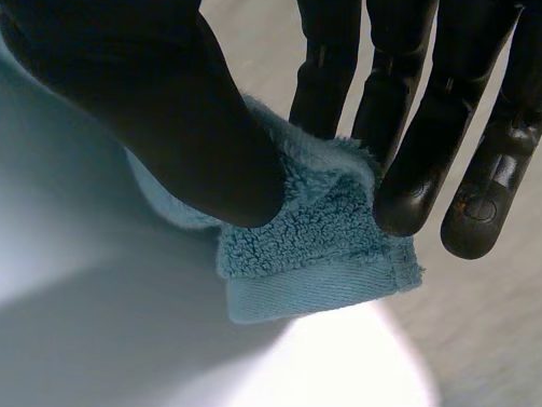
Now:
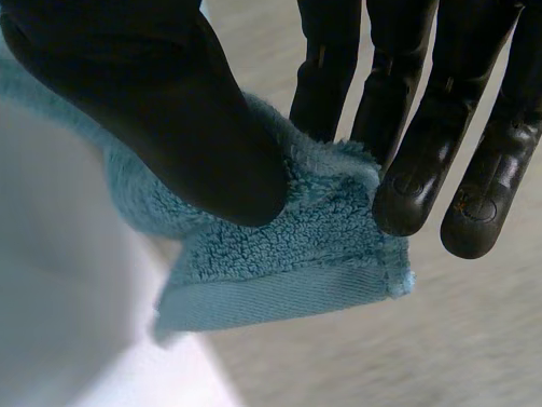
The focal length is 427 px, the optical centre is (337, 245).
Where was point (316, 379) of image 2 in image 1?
[493, 322]
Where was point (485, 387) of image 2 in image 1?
out of view
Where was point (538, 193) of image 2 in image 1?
out of view
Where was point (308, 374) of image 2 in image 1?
[484, 317]
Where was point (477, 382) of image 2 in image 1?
out of view
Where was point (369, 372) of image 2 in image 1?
out of view
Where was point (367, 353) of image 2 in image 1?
out of view
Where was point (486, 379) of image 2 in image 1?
out of view
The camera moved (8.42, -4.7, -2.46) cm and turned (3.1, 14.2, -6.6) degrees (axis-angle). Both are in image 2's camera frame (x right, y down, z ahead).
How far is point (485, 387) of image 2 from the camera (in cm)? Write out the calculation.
In image 1: out of view, so can't triangulate
Depth ≈ 64.1 cm
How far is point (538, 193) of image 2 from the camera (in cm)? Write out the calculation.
In image 1: out of view, so can't triangulate
Depth ≈ 58.8 cm
